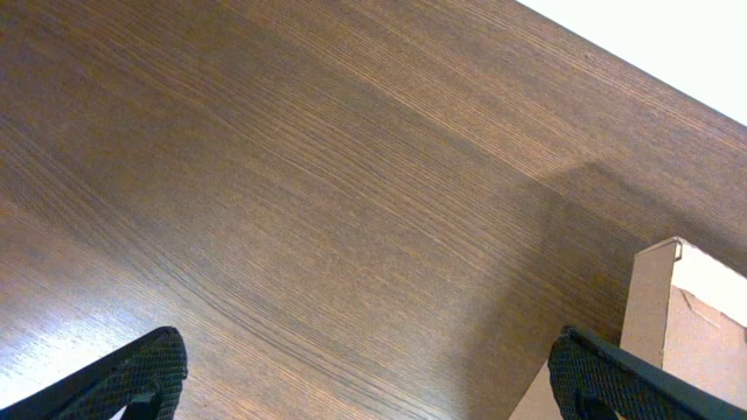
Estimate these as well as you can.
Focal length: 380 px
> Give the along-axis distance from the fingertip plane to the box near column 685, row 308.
7.1 in
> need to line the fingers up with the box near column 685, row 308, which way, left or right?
Right
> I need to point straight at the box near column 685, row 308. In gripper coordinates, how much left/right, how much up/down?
Right by 10.4 in; down by 5.6 in
